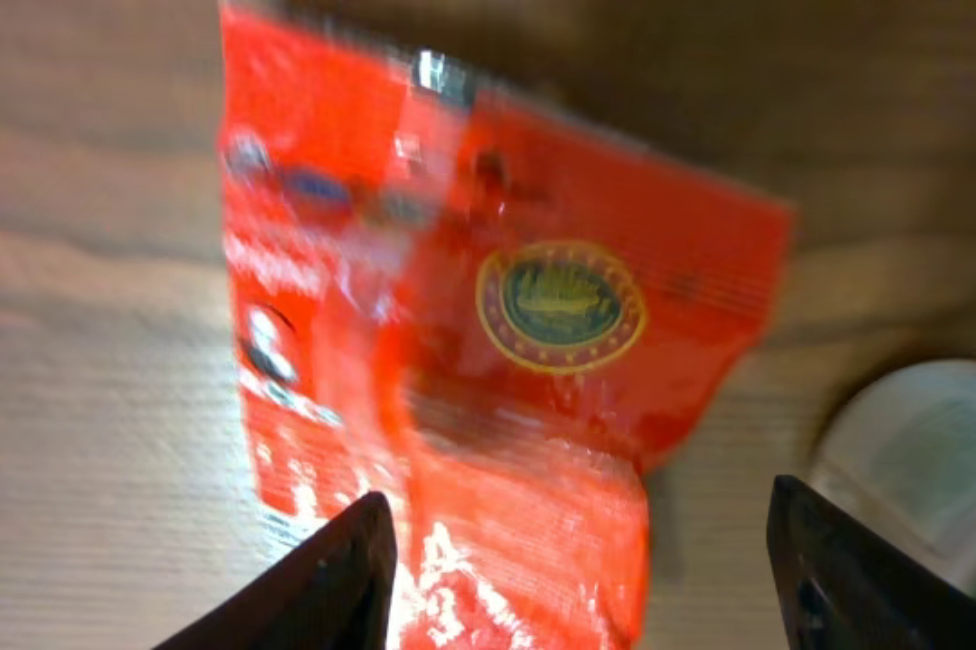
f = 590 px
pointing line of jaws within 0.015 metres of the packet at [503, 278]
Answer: no
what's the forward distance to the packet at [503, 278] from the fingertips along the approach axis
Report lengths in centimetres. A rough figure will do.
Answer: 3
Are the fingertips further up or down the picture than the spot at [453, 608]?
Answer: up
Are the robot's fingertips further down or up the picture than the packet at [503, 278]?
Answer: down
